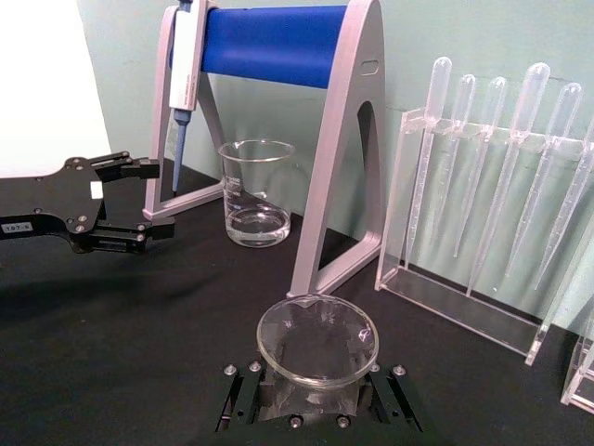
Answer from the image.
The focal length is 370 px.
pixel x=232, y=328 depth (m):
0.340
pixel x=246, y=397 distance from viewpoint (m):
0.123
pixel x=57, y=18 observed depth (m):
0.801
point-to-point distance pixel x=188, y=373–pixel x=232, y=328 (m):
0.058
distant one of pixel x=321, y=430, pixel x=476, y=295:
pixel x=476, y=295
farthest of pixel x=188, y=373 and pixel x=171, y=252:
pixel x=171, y=252
